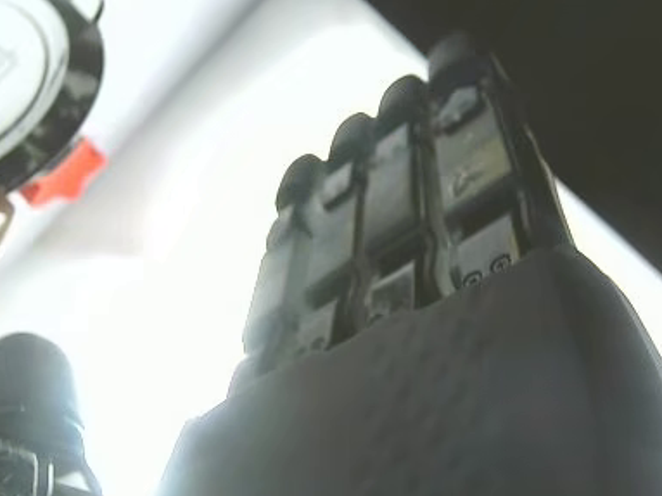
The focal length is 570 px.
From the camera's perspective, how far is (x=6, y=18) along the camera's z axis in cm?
26.4

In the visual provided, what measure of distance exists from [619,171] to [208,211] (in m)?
0.411

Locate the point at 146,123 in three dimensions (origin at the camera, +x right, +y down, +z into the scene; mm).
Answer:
(-158, -106, 479)

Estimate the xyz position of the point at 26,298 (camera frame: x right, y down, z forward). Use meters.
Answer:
(-0.256, 0.042, 0.464)

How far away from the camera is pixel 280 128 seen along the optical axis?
1.620 ft

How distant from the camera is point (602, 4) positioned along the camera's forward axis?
0.571 m

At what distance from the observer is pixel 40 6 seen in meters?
0.270

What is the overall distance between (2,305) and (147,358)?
12.9 centimetres

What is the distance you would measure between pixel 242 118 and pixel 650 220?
1.359ft

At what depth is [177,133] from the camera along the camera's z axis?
484mm

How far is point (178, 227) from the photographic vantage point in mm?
482

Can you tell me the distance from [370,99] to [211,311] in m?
0.229

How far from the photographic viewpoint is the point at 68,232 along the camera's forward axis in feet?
1.540

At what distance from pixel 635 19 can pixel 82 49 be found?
51.1cm

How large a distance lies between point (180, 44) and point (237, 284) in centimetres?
19.8

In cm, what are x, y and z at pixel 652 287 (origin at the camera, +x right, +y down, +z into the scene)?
(25.2, 3.2, 46.5)

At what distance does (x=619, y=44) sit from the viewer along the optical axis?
0.575 meters

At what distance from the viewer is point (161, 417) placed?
1.543 ft
